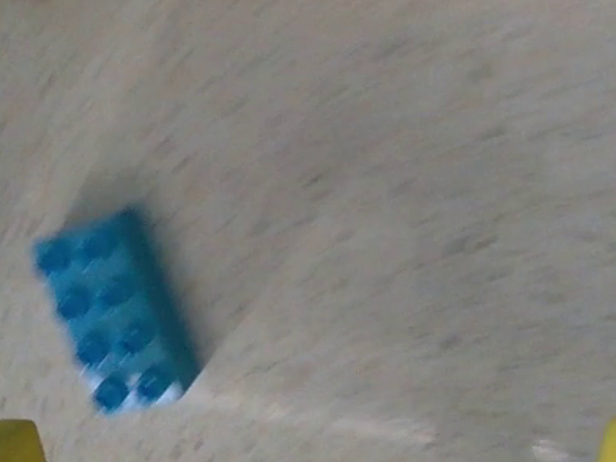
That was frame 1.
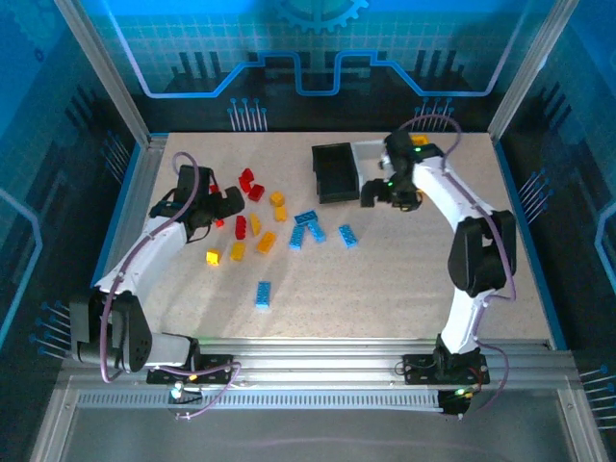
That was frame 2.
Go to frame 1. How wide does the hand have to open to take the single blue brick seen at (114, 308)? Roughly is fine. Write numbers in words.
four centimetres
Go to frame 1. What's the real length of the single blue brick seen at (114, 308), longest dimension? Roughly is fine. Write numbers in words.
six centimetres
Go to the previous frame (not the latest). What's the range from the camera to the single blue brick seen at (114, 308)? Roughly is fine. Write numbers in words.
nineteen centimetres
